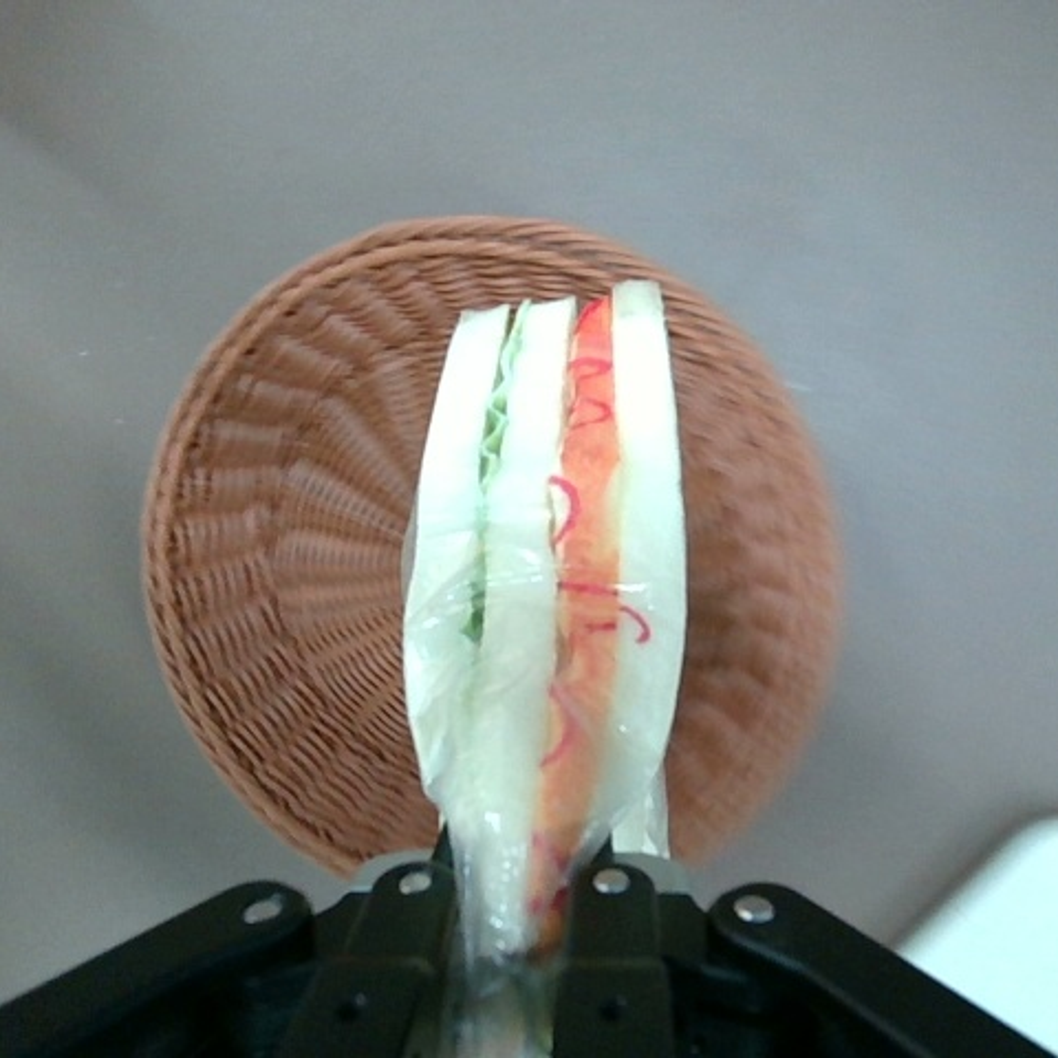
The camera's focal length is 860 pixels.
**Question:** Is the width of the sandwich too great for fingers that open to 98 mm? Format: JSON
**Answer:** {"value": false}

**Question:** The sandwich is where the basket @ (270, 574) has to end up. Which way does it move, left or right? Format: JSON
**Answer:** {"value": "right"}

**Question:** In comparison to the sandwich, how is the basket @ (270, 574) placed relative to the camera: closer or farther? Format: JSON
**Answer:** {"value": "farther"}

